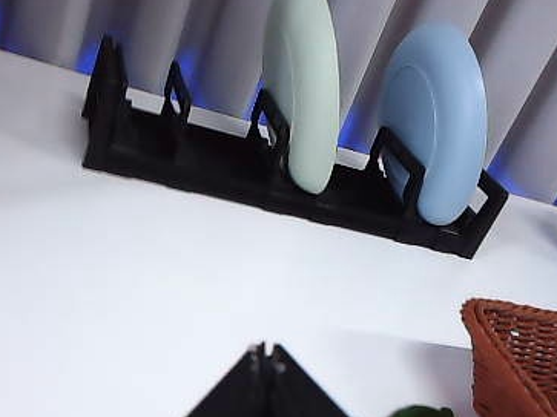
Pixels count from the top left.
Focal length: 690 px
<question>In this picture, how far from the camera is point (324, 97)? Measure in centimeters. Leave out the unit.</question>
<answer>56.7</answer>
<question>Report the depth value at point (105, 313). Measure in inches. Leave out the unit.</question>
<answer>16.6</answer>
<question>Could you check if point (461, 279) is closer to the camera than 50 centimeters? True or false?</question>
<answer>False</answer>
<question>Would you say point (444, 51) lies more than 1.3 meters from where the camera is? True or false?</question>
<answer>False</answer>
